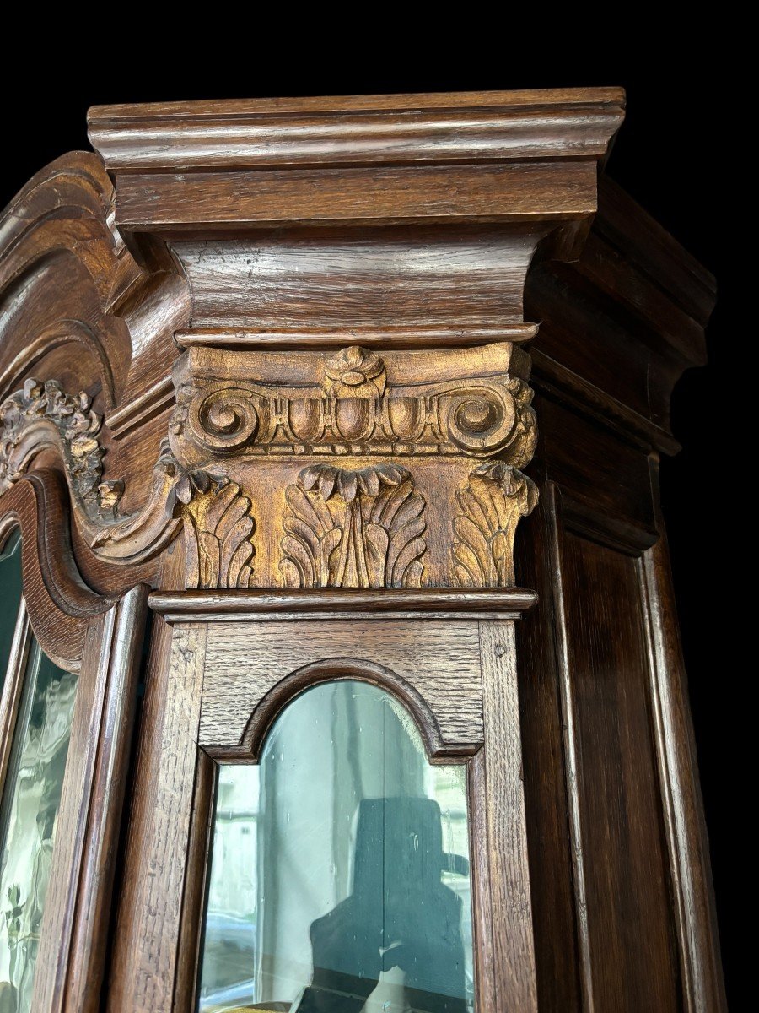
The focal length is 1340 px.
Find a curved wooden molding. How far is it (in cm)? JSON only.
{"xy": [359, 128], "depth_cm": 90.9}
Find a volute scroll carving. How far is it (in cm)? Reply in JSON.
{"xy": [355, 414], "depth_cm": 91.7}
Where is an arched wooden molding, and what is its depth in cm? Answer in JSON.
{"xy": [339, 674], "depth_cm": 88.3}
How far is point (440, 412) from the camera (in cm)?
92.3
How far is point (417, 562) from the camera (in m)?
0.901
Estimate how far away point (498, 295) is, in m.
0.944
